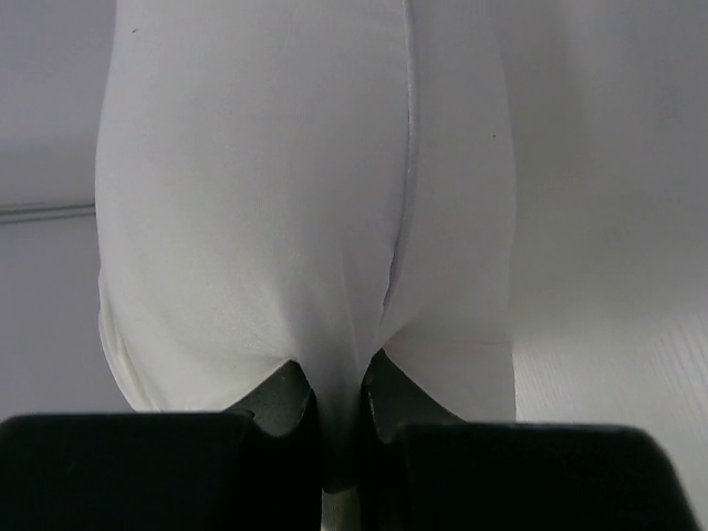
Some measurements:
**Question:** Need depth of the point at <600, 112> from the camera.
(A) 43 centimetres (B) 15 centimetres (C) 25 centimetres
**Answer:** (C) 25 centimetres

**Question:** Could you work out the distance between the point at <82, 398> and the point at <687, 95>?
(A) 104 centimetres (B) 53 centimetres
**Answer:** (A) 104 centimetres

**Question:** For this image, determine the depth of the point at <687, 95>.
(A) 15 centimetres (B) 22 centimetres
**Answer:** (B) 22 centimetres

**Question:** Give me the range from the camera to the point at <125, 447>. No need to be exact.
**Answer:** 3 centimetres

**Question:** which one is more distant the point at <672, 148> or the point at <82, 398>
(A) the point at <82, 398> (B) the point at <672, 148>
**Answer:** (A) the point at <82, 398>

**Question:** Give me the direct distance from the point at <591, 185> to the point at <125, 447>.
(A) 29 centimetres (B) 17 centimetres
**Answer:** (A) 29 centimetres

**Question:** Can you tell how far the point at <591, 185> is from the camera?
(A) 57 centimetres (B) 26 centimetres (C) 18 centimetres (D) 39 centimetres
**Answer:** (B) 26 centimetres

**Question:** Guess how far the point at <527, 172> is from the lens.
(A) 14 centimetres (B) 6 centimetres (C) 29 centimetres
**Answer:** (C) 29 centimetres

